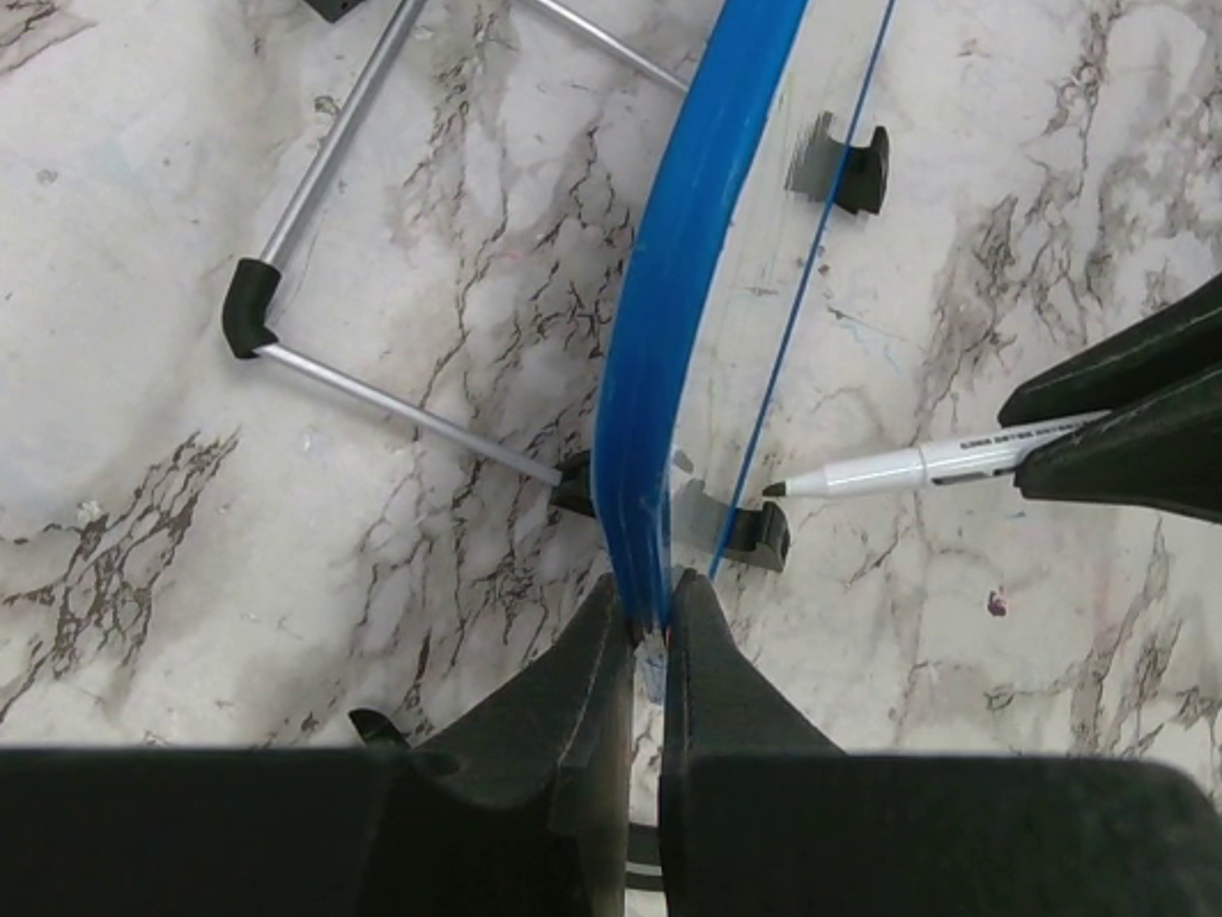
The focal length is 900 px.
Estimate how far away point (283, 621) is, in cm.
23.4
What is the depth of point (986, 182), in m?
0.364
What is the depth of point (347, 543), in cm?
24.4
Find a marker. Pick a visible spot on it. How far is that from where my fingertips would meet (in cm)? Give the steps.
Where the fingertips would meet: at (655, 596), depth ≈ 14.9 cm
Marker: at (972, 458), depth ≈ 18.4 cm
Ahead = object depth - fingertip depth = 18.4 - 14.9 = 3.5 cm
Right of the fingertips ≈ 6.3 cm
Down from the fingertips ≈ -2.4 cm
Total distance = √(ahead² + right² + down²) = √(3.5² + 6.3² + (-2.4)²) = 7.6 cm
